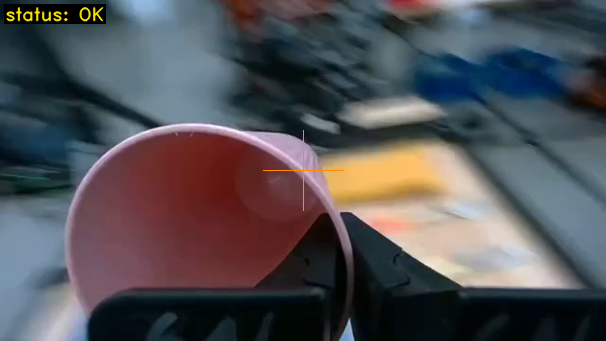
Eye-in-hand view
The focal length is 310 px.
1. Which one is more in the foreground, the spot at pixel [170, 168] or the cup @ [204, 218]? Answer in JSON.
{"answer": "spot at pixel [170, 168]"}
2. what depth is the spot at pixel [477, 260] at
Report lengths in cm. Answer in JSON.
{"answer_cm": 42.0}
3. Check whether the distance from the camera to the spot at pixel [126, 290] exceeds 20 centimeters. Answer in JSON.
{"answer": false}
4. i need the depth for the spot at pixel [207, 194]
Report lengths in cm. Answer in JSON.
{"answer_cm": 14.8}
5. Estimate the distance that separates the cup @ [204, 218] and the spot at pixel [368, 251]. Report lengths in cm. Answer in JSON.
{"answer_cm": 9.4}
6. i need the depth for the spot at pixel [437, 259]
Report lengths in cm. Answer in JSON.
{"answer_cm": 43.1}
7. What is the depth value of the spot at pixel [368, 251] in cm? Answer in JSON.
{"answer_cm": 7.5}
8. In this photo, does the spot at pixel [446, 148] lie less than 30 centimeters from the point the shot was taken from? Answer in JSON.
{"answer": false}
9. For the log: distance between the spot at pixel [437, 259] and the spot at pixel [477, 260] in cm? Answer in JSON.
{"answer_cm": 5.2}
